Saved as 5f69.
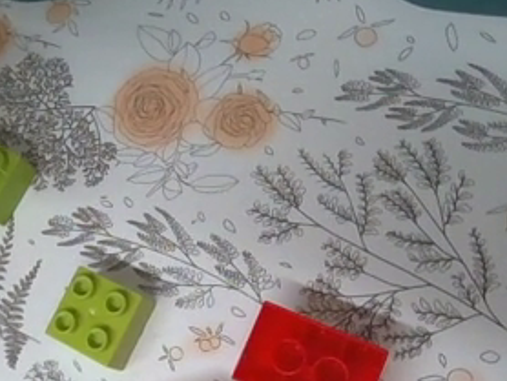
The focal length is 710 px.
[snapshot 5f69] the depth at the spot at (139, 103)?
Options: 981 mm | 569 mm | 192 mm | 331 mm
331 mm
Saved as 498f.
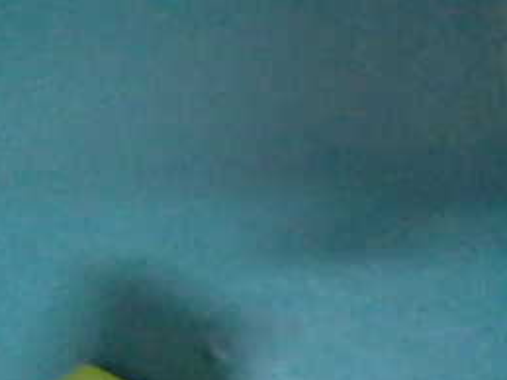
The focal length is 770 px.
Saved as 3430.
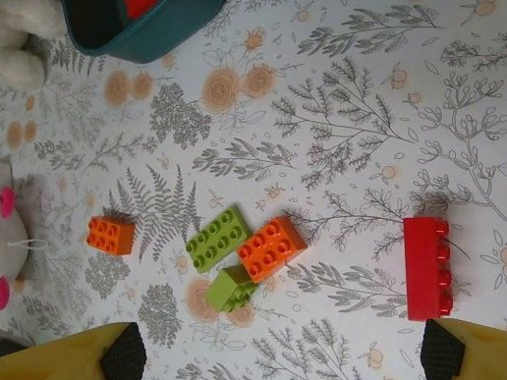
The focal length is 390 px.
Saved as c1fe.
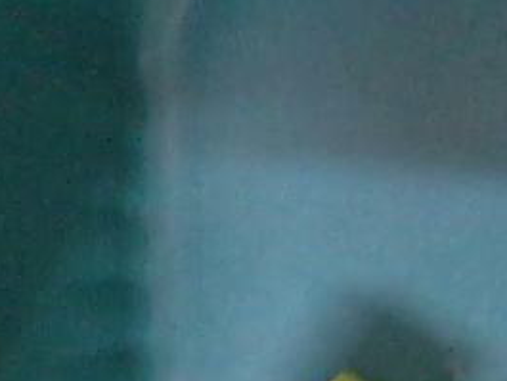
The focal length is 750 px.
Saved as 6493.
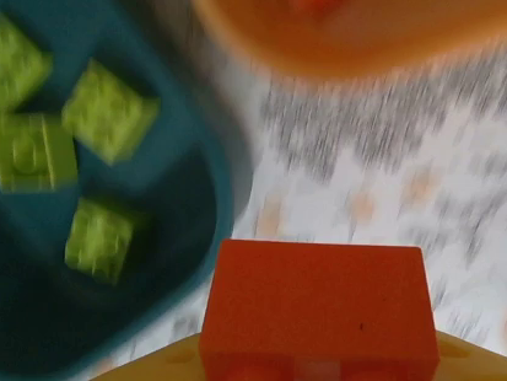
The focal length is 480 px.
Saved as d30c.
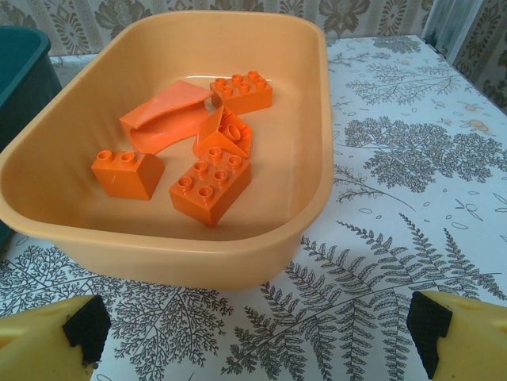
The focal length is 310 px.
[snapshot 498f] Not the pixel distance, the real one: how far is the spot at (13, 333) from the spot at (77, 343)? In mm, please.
13 mm.
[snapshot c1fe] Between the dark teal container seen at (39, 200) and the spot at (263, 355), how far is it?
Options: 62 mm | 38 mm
62 mm
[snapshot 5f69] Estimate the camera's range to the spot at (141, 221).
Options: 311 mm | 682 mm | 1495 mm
311 mm
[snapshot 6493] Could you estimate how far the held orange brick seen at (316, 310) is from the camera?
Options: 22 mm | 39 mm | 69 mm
69 mm
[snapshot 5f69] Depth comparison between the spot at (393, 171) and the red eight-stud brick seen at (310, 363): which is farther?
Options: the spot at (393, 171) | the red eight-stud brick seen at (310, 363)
the spot at (393, 171)
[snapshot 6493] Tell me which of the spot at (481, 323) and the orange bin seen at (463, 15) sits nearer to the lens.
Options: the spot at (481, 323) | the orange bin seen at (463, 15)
the orange bin seen at (463, 15)
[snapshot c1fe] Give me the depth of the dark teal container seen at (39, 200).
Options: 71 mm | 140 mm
140 mm
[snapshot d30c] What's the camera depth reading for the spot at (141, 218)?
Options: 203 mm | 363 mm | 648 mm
203 mm
